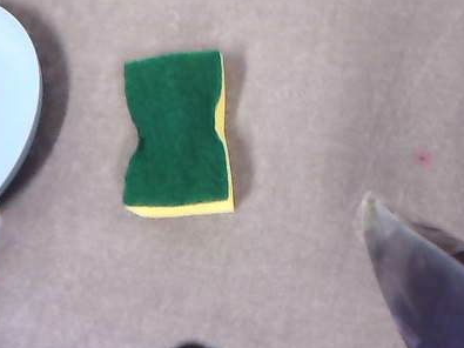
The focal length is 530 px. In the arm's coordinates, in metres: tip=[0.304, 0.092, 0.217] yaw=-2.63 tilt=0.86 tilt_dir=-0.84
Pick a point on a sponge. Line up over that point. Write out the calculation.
Sponge: at (180, 169)
Going straight down, the gripper lands at: (266, 301)
Error right in the image ≈ -0.044 m
Error up in the image ≈ 0.071 m
Image right, in the arm's axes = (cos(yaw), sin(yaw)) = (cos(-2.63), sin(-2.63)) = (-0.872, -0.490)
Image up, in the arm's axes = (-sin(yaw), cos(yaw)) = (0.490, -0.872)
Move = error right × image right + error up × image up = -0.044 × (-0.872, -0.490) + 0.071 × (0.490, -0.872) = (0.073, -0.040) m
Target = tip + move = (0.304, 0.092) + (0.073, -0.040) = (0.377, 0.052) m
Distance to move = √(0.073² + (-0.040)²) = 0.083 m
Lined up to begin with (within 0.02 m)? 0.083 ≥ 0.02, so no
